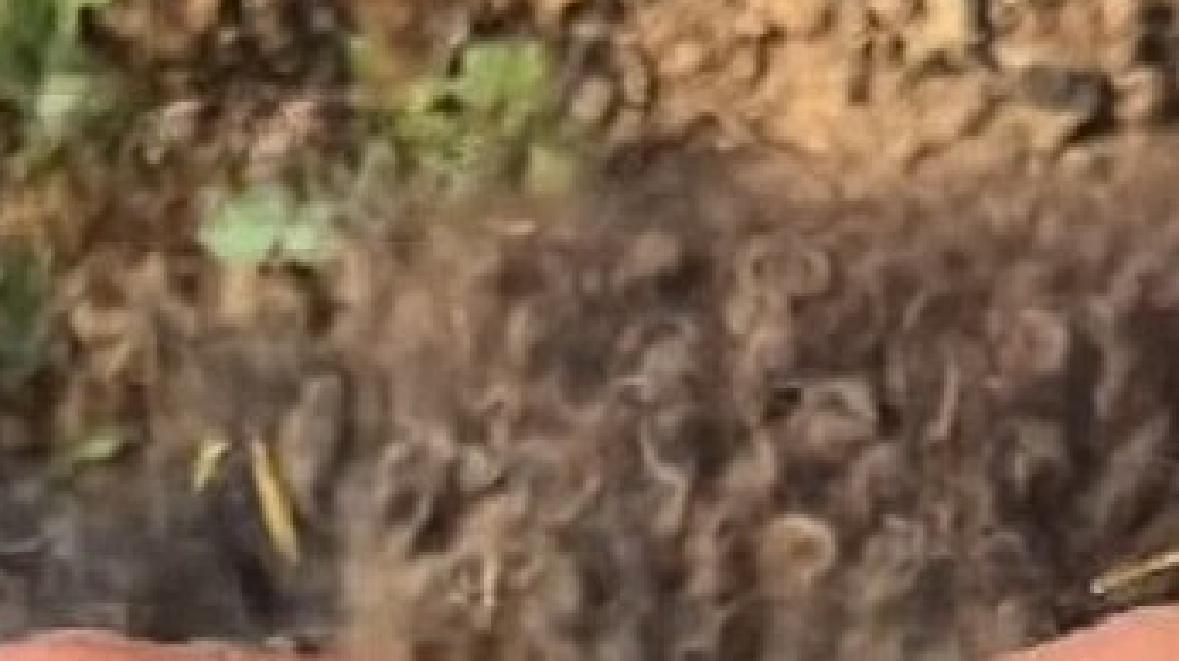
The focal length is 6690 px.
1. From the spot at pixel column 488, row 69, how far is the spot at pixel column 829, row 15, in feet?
Looks like 0.2 ft.
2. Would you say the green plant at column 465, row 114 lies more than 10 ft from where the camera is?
No.
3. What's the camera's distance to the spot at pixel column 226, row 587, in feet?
The depth is 4.3 ft.
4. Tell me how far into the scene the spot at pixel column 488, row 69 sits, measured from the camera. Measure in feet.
Close to 4.4 ft.
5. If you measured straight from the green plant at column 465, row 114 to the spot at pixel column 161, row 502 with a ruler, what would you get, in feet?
Close to 0.3 ft.
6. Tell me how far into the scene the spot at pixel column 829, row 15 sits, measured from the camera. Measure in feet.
Around 4.4 ft.
